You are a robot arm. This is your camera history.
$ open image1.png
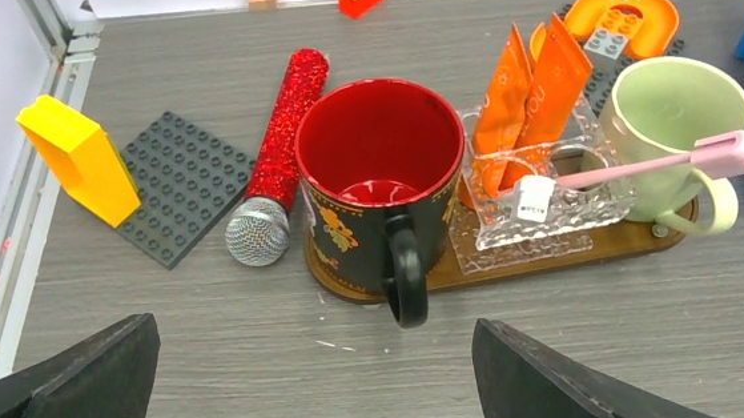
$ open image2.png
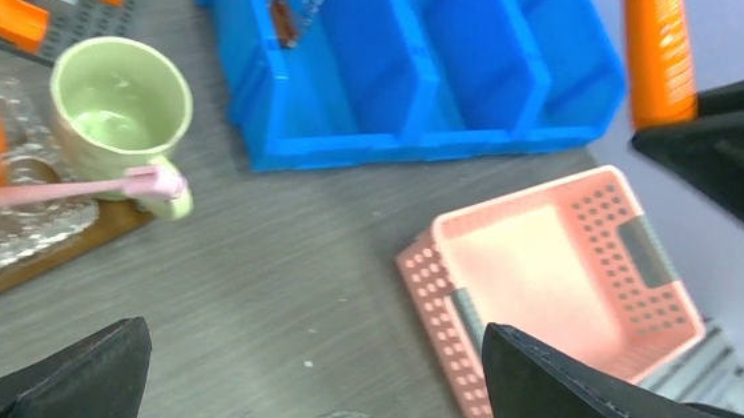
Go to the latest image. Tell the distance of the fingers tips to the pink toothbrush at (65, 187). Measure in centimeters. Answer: 24.4 cm
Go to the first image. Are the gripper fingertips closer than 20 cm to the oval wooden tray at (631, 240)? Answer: No
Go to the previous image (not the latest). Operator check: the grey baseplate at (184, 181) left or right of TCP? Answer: Left
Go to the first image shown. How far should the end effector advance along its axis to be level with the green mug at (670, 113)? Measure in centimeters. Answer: 27.2 cm
